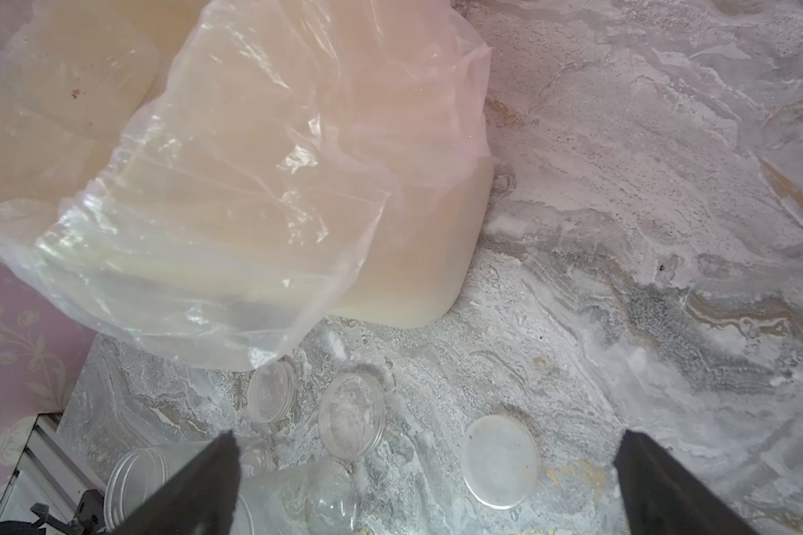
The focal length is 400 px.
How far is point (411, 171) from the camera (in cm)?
17.1
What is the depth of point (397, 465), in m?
0.327
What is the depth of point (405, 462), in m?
0.325
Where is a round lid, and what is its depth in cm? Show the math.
Position in the image: (498, 449)
Edge pixels: (461, 461), (538, 461)
Apparent span = 538 - 461 = 77 px
Real span ≈ 5.7 cm
Distance = focal length × real span / apparent span = 400 × 5.7 / 77 = 29.6 cm
